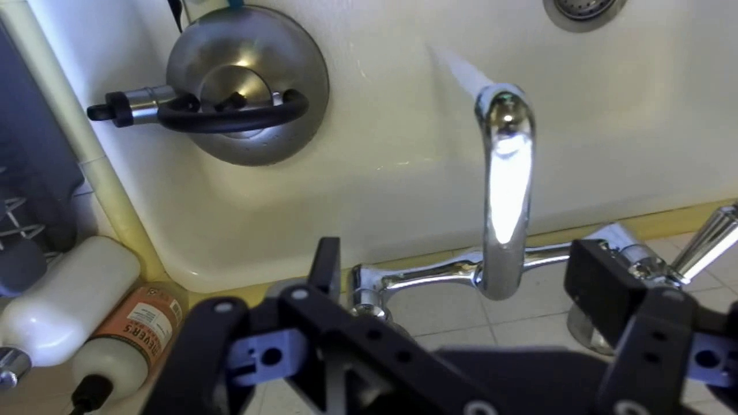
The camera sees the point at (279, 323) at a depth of 11.2 centimeters.
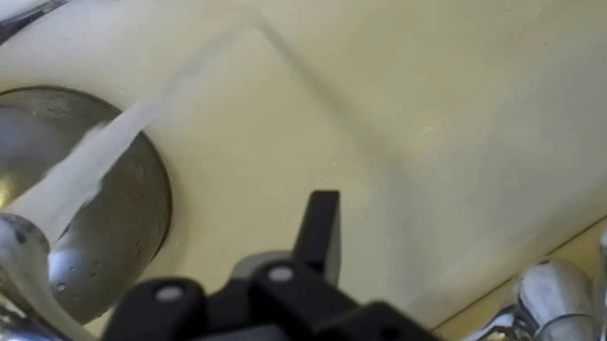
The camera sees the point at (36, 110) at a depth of 49.0 centimeters.
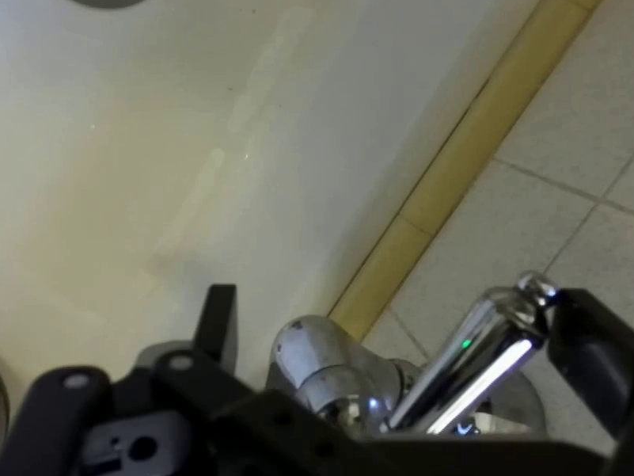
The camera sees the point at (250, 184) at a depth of 49.2 centimeters.
